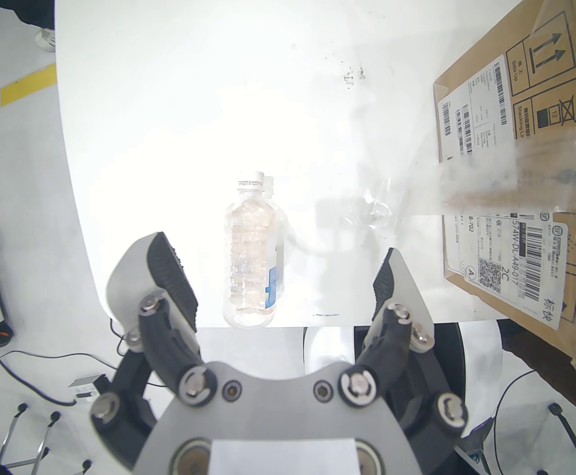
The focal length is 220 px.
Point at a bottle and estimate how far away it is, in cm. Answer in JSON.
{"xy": [250, 231], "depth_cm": 23.6}
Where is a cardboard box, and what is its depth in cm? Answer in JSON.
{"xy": [501, 88], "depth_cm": 14.3}
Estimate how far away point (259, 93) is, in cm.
25.6
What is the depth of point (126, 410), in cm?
6.4
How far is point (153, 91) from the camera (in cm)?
26.9
